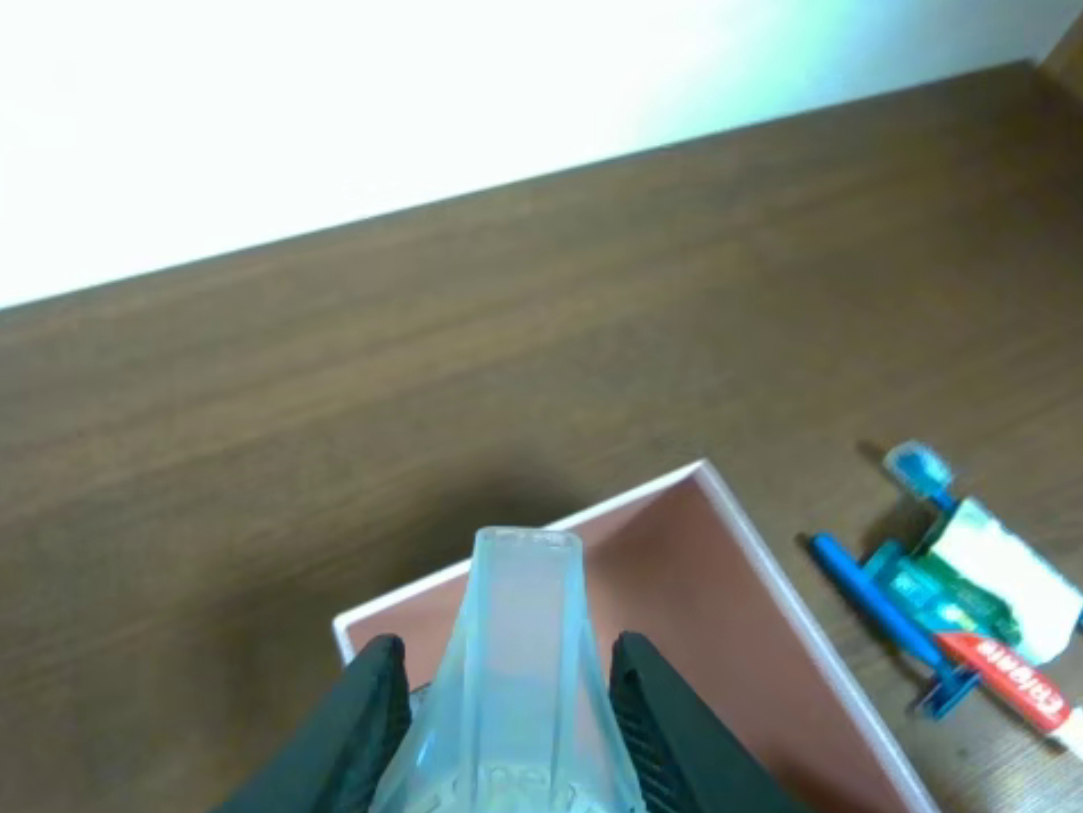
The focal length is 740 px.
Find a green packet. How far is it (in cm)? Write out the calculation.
Pixel: (952, 606)
Endpoints: (925, 628), (959, 574)
Size in the image = √((959 − 925)² + (628 − 574)²) = 64 px
Real size ≈ 3.8 cm
Distance = focal length × real size ÷ size in the image = 740 × 3.8 ÷ 64 = 43.9 cm
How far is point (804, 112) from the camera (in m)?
0.680
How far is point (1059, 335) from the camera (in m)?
0.578
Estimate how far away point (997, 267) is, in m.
0.610
